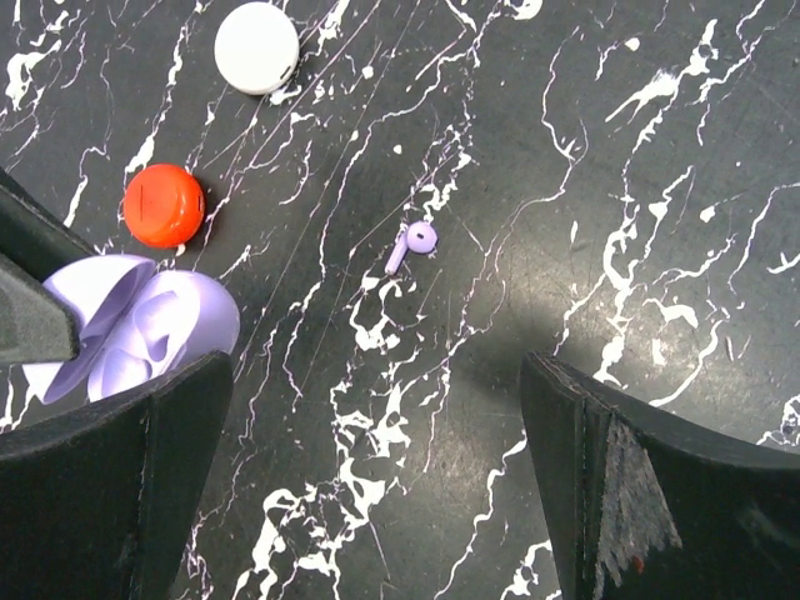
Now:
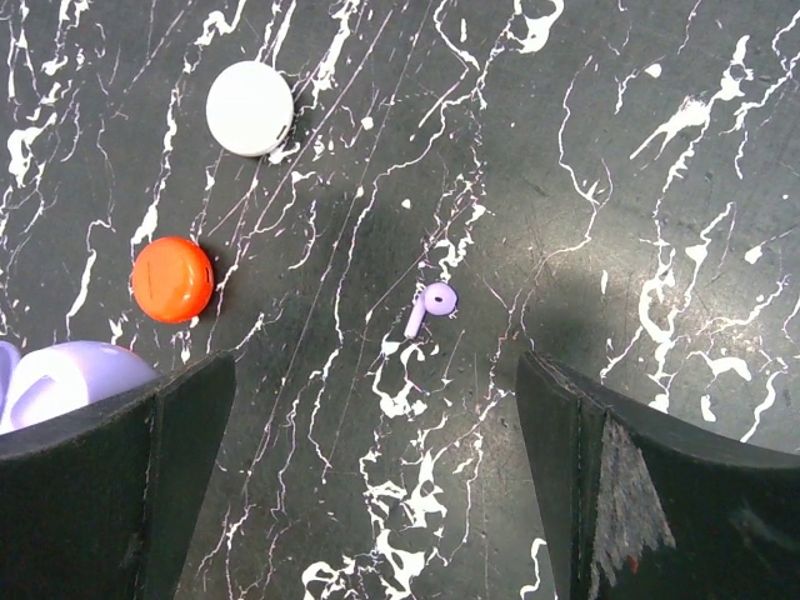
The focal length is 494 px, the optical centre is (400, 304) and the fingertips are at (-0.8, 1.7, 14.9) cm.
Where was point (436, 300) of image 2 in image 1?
[418, 237]
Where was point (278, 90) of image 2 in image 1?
[285, 33]
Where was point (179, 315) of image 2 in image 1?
[166, 240]
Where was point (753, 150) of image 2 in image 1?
[713, 121]
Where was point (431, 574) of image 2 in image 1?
[390, 502]
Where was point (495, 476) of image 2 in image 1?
[459, 409]
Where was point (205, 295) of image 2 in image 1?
[194, 224]
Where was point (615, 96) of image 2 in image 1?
[597, 64]
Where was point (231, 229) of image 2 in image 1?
[227, 163]
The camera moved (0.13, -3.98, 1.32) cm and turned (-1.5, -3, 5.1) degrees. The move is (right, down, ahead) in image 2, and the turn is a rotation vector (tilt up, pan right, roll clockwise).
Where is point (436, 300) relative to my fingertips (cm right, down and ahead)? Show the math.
Match in image 1: (418, 237)
Lens distortion: small
Corrected for the turn = (418, 237) rotated by (1.5, 3, -5.1) degrees = (437, 221)
Disparity in y = 221 - 300 = -79 px
Pixels from centre = 221 - 304 = -83 px
Depth = (focal length * move down - pixels from centre * move ahead) / disparity = (494 * (-3.98) - (-83) * 1.32) / (-79) = (-1966.12 - (-109.56)) / (-79) = -1856.56 / (-79) = 23.5 cm
Right of the camera = (x - centre x) * depth / focal length = (436 - 400) * 23.5 / 494 = 1.7 cm
Down from the camera = (y - centre y) * depth / focal length = (300 - 304) * 23.5 / 494 = -0.2 cm
Offset = (right, down, depth) - fingertips = (1.7, -0.2, 23.5) - (-0.8, 1.7, 14.9) = (2.5, -1.9, 8.6) cm
Between the fingers? no
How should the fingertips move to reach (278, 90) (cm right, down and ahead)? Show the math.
Match in image 1: (285, 33)
Lens distortion: small
Corrected for the turn = (285, 33) rotated by (1.5, 3, -5.1) degrees = (286, 30)
Disparity in y = 30 - 90 = -60 px
Pixels from centre = 30 - 304 = -274 px
Depth = (focal length * move down - pixels from centre * move ahead) / disparity = (494 * (-3.98) - (-274) * 1.32) / (-60) = (-1966.12 - (-361.68)) / (-60) = -1604.44 / (-60) = 26.7 cm
Right of the camera = (x - centre x) * depth / focal length = (278 - 400) * 26.7 / 494 = -6.6 cm
Down from the camera = (y - centre y) * depth / focal length = (90 - 304) * 26.7 / 494 = -11.6 cm
Offset = (right, down, depth) - fingertips = (-6.6, -11.6, 26.7) - (-0.8, 1.7, 14.9) = (-5.8, -13.3, 11.8) cm
Between the fingers? no
